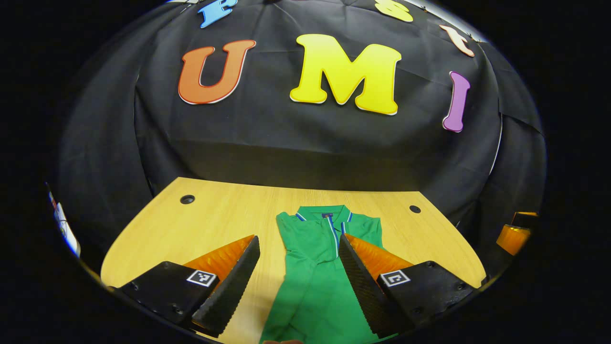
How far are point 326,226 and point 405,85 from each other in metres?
0.51

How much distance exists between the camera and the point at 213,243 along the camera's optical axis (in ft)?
0.86

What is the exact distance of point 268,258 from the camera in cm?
26.2

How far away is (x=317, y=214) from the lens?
1.297 feet

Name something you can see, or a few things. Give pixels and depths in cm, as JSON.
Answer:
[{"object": "light wooden table", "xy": [219, 215], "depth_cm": 34.1}, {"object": "striped collar", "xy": [349, 217], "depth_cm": 39.7}, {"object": "black cloth wall", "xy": [306, 144], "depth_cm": 41.2}]

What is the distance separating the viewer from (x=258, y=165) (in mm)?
442

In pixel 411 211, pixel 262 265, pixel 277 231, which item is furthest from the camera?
pixel 411 211

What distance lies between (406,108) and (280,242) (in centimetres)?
54.2

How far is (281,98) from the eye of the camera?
350mm

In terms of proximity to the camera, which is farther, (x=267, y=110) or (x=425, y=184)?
(x=425, y=184)

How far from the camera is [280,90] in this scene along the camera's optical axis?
1.112 ft

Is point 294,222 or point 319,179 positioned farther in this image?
point 319,179

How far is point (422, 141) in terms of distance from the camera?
413mm

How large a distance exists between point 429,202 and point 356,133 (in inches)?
19.66

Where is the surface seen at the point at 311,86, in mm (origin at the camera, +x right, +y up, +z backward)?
(20, 261, -333)

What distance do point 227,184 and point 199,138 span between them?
20.0 cm

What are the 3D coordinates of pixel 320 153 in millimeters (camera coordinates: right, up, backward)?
(46, 72, -428)

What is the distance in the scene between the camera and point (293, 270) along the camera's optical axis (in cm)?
24.1
